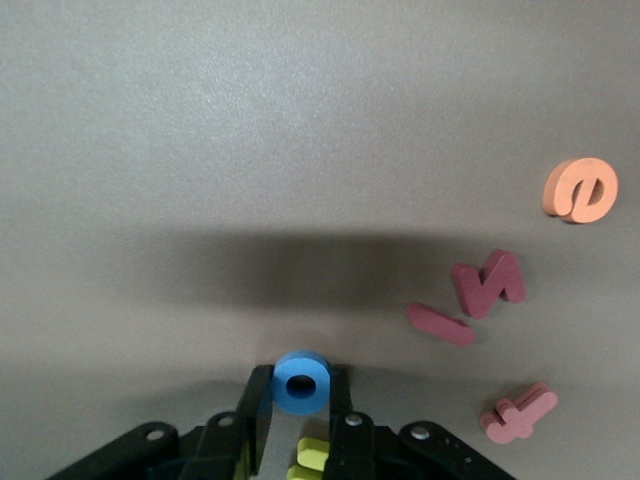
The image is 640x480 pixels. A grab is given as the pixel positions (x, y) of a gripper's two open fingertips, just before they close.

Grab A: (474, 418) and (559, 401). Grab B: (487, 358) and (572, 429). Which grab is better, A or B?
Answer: B

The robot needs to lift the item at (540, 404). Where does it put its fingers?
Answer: [[488, 383], [545, 435]]

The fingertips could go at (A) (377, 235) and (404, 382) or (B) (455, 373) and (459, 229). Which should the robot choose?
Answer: B

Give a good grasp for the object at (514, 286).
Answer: [[410, 357], [528, 232]]

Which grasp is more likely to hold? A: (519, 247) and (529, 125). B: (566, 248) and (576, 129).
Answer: B

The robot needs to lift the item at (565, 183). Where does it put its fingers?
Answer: [[568, 249], [586, 129]]

